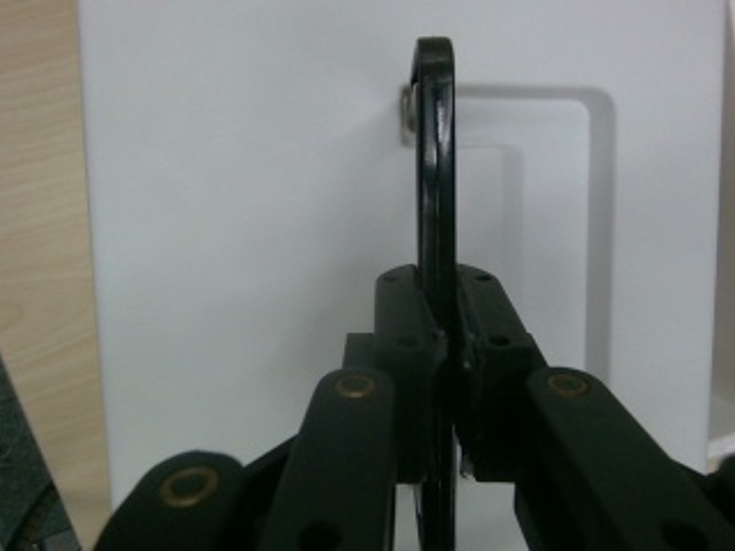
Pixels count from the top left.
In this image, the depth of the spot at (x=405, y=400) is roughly 79 mm.
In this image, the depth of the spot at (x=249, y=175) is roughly 152 mm.
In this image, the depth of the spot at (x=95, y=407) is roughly 308 mm.
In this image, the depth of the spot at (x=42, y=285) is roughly 295 mm.
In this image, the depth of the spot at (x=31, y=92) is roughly 281 mm.
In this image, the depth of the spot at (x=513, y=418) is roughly 79 mm.
